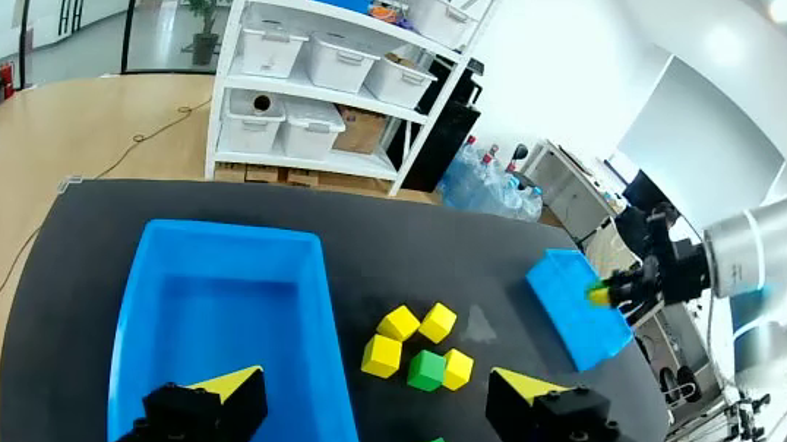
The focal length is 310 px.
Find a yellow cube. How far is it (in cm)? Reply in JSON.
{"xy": [382, 351], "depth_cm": 29.0}
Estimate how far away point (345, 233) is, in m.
0.425
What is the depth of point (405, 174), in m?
1.861
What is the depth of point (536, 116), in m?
2.147
